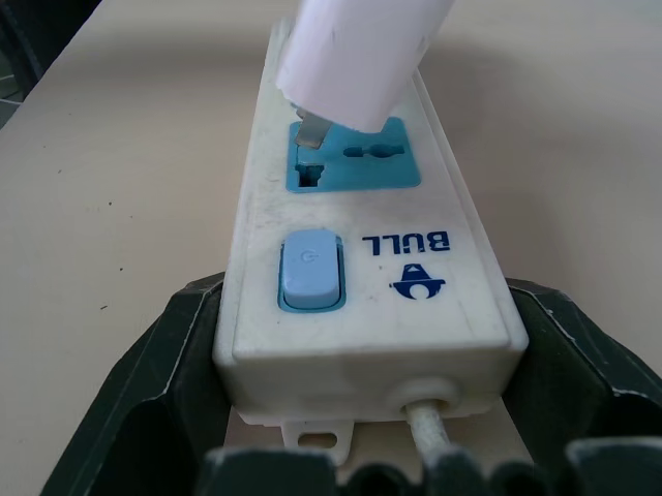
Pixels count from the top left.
Is the switch seen at 311,274 small enough across to fit a 30mm opening?
[A] Yes
[B] No
A

Depth-wise, which is further back, the metal prong seen at 313,138 or the power strip seen at 426,328?
[A] the metal prong
[B] the power strip
A

How far would I have to move to get from the power strip seen at 426,328 to the metal prong seen at 313,138 in a straight line?
[A] 56mm
[B] 90mm
A

